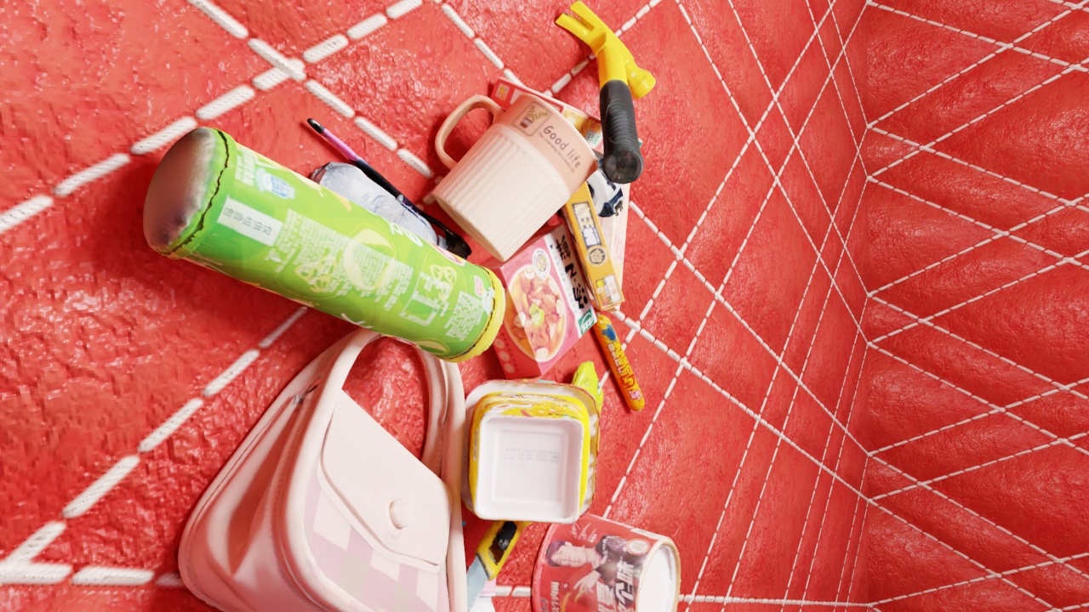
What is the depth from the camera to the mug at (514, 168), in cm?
61.1
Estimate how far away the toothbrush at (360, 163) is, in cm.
57.5
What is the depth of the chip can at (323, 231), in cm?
46.9
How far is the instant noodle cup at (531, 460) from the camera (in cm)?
61.1
